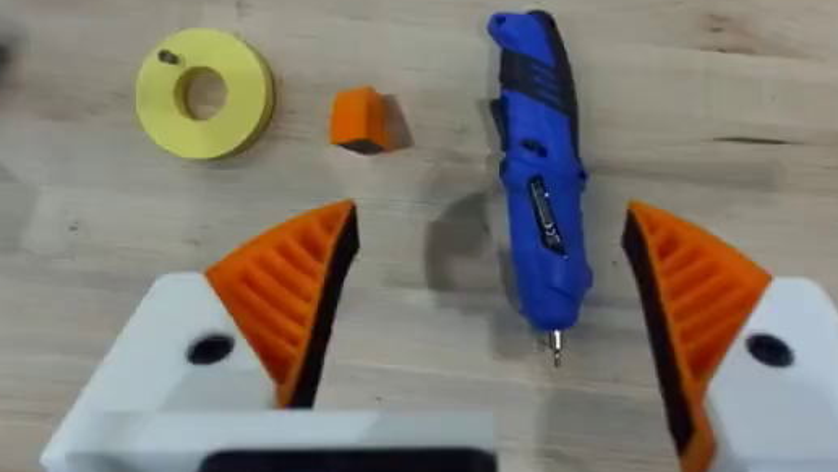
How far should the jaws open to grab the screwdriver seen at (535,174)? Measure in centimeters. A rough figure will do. roughly 5 cm
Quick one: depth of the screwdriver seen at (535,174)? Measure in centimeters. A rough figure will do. The screwdriver seen at (535,174) sits about 37 cm away.
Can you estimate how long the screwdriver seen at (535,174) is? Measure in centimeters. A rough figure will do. Somewhere around 20 cm.
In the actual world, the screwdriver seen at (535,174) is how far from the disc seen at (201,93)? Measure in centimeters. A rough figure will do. Approximately 24 cm.
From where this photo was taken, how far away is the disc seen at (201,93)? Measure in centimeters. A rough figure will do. Approximately 42 cm.
